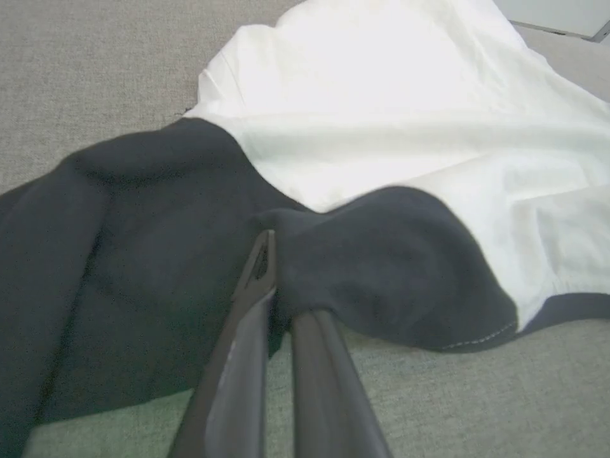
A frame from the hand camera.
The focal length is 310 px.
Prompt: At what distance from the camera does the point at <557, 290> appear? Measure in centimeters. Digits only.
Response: 19.5

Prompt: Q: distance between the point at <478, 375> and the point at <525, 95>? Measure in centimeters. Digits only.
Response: 24.1

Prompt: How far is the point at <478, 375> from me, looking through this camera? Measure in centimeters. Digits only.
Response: 15.0

